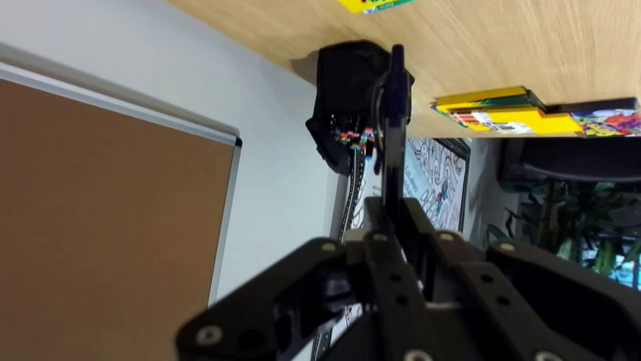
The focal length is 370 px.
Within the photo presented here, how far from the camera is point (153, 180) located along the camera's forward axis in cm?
62.3

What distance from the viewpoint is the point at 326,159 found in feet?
2.447

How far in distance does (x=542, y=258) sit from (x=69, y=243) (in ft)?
1.979

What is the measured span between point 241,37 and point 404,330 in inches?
27.51

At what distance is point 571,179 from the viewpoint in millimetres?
1241

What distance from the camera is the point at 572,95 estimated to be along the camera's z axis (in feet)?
2.427

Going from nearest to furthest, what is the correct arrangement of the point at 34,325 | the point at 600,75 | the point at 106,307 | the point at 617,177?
the point at 34,325
the point at 106,307
the point at 600,75
the point at 617,177

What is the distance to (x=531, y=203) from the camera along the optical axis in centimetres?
250.5

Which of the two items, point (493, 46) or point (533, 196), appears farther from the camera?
point (533, 196)

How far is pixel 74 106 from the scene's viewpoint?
1.718 feet

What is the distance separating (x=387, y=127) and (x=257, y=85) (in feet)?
2.286

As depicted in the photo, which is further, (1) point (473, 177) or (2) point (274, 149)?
(1) point (473, 177)

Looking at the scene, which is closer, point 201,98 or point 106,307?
point 106,307

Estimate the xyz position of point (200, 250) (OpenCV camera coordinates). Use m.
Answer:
(-0.237, 0.132, 0.705)

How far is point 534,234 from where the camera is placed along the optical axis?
2.203m

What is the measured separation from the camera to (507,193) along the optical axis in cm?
286.3

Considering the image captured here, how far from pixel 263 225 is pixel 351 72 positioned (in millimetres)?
405

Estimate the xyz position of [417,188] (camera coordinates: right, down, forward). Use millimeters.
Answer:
(393, 31, 1538)

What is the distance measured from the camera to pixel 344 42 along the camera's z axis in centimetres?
64.7

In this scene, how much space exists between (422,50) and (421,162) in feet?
3.107

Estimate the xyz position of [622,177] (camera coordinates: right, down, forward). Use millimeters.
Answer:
(930, -13, 1148)

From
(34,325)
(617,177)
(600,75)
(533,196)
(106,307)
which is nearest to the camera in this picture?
(34,325)

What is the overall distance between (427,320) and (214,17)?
0.655 meters
